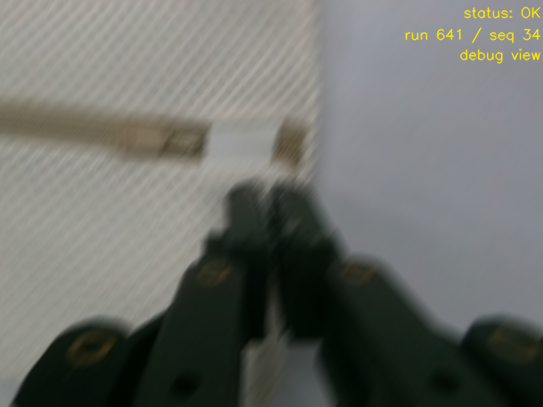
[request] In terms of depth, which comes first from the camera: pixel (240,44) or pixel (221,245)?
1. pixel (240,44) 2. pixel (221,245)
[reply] 2. pixel (221,245)
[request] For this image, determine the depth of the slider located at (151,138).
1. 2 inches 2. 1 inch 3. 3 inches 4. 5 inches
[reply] 4. 5 inches
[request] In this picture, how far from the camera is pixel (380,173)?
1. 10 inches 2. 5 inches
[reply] 2. 5 inches
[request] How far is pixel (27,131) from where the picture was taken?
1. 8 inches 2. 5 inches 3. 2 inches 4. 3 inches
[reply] 2. 5 inches
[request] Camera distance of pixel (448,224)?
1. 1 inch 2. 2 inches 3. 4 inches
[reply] 3. 4 inches
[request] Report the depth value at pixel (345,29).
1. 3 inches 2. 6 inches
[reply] 2. 6 inches
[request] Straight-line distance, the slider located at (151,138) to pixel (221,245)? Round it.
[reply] 2 inches
